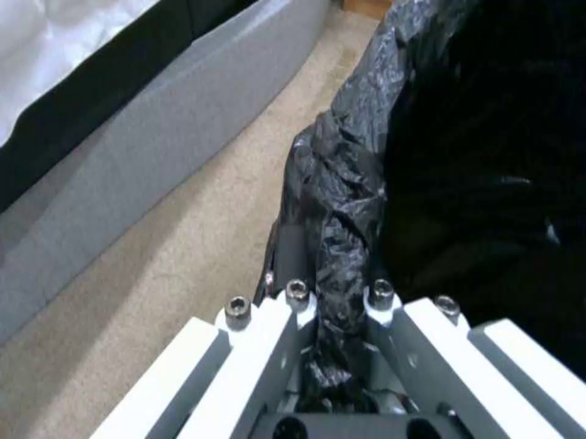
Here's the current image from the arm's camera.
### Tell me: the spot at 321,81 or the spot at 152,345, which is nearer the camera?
I'd say the spot at 152,345.

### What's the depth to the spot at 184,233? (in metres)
Somewhere near 0.568 m.

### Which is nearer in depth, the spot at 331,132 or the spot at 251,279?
The spot at 331,132 is in front.

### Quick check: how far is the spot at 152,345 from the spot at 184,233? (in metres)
About 0.166 m, straight-line.

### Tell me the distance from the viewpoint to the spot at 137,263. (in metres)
Looks like 0.532 m.

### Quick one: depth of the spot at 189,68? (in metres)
About 0.532 m from the camera.

